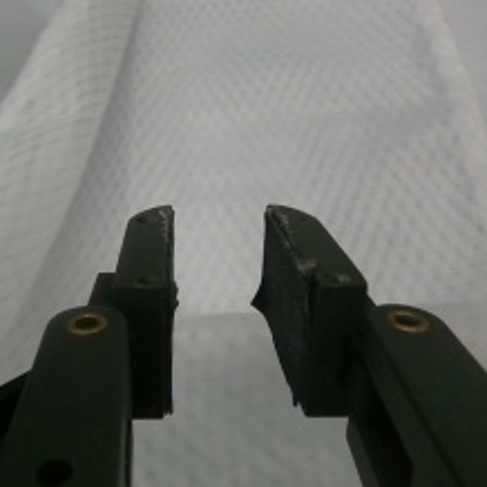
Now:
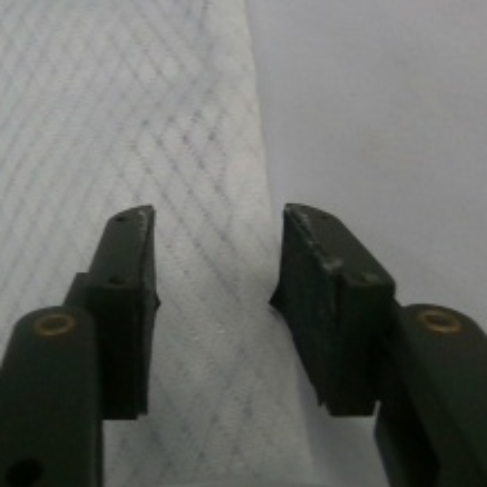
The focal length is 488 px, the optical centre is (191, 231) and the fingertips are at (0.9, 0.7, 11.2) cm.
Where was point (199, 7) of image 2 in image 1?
[429, 61]
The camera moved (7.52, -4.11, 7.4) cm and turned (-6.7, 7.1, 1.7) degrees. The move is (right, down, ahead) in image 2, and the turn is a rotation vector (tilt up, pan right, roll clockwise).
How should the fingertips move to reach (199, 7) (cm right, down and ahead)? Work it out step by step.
Same point in image 1: (429, 61)
Lens distortion: small
Corrected for the turn = (429, 61) rotated by (6.7, -7.1, -1.7) degrees = (362, -2)
Shift in x = 362 - 199 = 163 px
Pixels from centre = 362 - 191 = 171 px
Depth = (focal length * move right - pixels from centre * move ahead) / shift = (488 * 7.52 - 171 * 7.4) / 163 = (3669.76 - 1265.4) / 163 = 2404.36 / 163 = 14.8 cm
Right of the camera = (x - centre x) * depth / focal length = (199 - 191) * 14.8 / 488 = 0.2 cm
Down from the camera = (y - centre y) * depth / focal length = (7 - 231) * 14.8 / 488 = -6.8 cm
Offset = (right, down, depth) - fingertips = (0.2, -6.8, 14.8) - (0.9, 0.7, 11.2) = (-0.7, -7.5, 3.6) cm
If I closed now, would that point be between the fingertips? no
